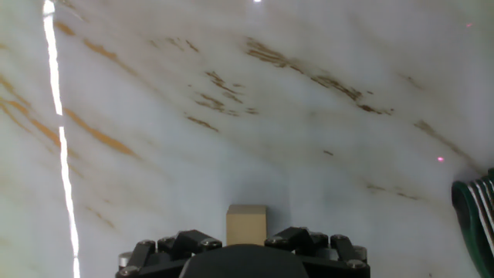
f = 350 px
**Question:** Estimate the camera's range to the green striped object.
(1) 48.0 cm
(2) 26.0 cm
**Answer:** 2

